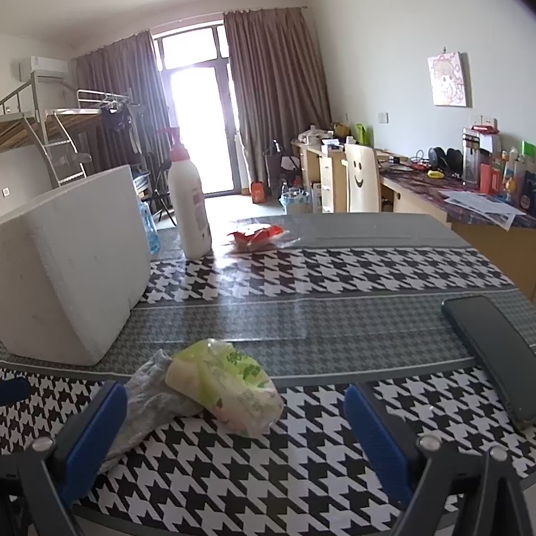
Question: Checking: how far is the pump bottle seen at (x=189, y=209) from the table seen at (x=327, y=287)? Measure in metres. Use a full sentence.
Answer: The distance of the pump bottle seen at (x=189, y=209) from the table seen at (x=327, y=287) is about 0.213 m.

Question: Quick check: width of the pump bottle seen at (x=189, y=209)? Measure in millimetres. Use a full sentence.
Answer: The real-world width of the pump bottle seen at (x=189, y=209) is close to 47 mm.

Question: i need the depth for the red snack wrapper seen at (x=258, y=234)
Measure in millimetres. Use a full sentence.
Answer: In this image, the depth of the red snack wrapper seen at (x=258, y=234) is roughly 401 mm.

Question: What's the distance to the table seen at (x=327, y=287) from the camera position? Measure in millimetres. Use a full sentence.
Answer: In camera coordinates, the table seen at (x=327, y=287) has a depth of 310 mm.

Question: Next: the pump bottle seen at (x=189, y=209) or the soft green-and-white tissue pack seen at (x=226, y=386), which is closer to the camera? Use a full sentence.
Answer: Looking at the pump bottle seen at (x=189, y=209) and the soft green-and-white tissue pack seen at (x=226, y=386), the camera sits closer to the soft green-and-white tissue pack.

